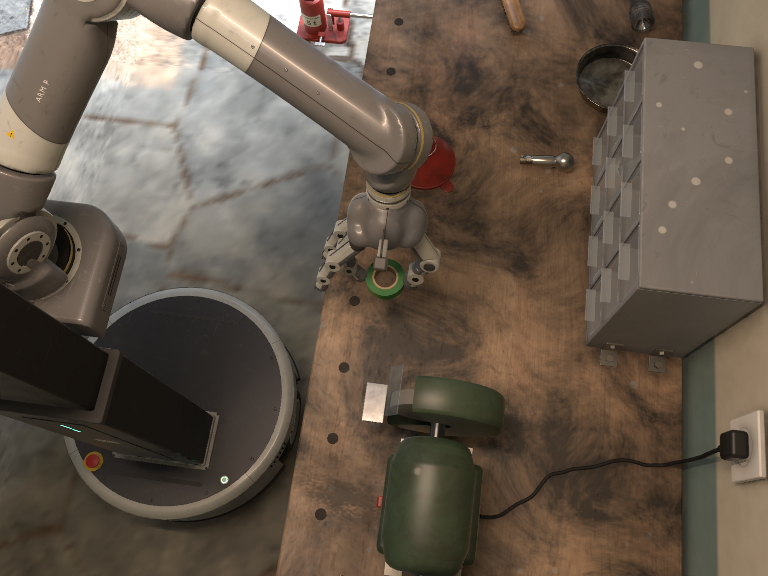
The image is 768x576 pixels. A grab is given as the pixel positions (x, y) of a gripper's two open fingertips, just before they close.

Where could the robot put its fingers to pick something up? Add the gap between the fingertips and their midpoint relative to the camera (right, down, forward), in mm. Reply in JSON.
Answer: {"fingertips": [[548, 152], [549, 176]], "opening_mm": 49, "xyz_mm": [305, -228, 1342]}

